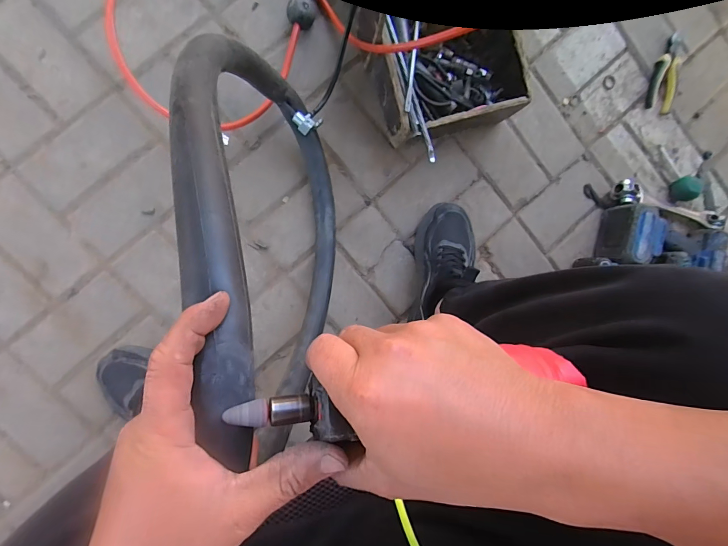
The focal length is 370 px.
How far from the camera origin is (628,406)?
17.0 centimetres

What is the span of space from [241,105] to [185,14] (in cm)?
16.2

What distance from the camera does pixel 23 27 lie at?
56.8 cm

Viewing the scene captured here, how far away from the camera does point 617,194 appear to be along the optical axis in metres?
0.690

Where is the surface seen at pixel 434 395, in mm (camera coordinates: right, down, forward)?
(30, 52, 159)

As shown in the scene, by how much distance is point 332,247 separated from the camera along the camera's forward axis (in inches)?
24.22

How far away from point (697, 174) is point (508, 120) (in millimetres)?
408

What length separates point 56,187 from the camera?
58.0cm

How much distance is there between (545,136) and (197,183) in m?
0.669

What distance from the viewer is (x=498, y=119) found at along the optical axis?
65.5cm

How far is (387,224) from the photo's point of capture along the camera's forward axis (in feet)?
2.201

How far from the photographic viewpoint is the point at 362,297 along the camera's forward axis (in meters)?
0.659

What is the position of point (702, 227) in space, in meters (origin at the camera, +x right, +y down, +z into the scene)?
(0.644, -0.086, 0.705)

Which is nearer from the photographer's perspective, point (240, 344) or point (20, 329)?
point (240, 344)

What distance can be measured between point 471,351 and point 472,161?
0.582 metres

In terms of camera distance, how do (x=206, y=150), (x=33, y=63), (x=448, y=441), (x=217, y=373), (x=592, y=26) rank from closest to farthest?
(x=448, y=441) → (x=217, y=373) → (x=206, y=150) → (x=33, y=63) → (x=592, y=26)

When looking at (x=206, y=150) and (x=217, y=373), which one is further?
(x=206, y=150)

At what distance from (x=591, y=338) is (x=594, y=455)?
0.145m

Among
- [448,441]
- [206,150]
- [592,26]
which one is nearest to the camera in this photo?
[448,441]

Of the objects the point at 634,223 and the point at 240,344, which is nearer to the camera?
the point at 240,344

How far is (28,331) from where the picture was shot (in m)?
0.585

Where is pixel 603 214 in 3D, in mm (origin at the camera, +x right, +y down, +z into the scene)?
(456, -111, 708)

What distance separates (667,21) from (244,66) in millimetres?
801
